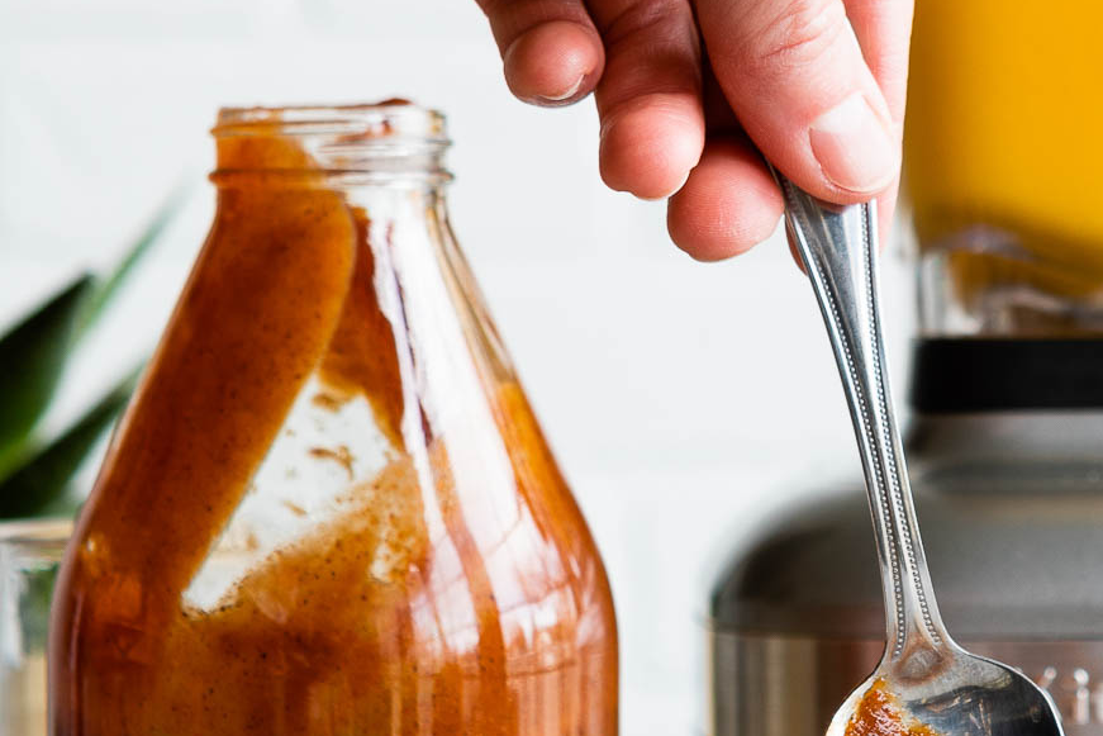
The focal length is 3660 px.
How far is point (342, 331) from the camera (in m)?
0.577
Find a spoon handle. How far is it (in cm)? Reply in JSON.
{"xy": [871, 411], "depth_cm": 58.2}
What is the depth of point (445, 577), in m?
0.569
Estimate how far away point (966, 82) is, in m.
0.654
